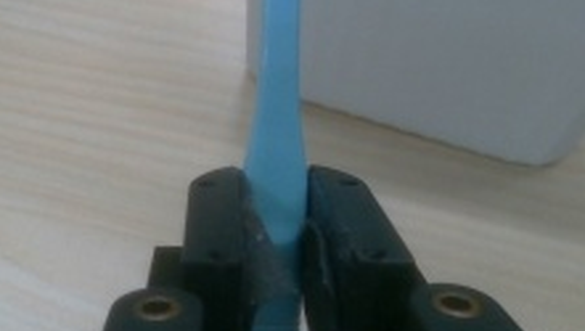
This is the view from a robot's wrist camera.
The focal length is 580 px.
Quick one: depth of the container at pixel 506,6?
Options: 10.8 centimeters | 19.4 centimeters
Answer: 19.4 centimeters
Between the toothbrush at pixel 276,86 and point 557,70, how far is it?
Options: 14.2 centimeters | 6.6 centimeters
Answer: 14.2 centimeters
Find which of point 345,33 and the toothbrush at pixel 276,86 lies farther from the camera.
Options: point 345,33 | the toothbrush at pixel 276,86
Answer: point 345,33
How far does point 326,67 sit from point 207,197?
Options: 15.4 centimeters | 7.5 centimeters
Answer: 15.4 centimeters
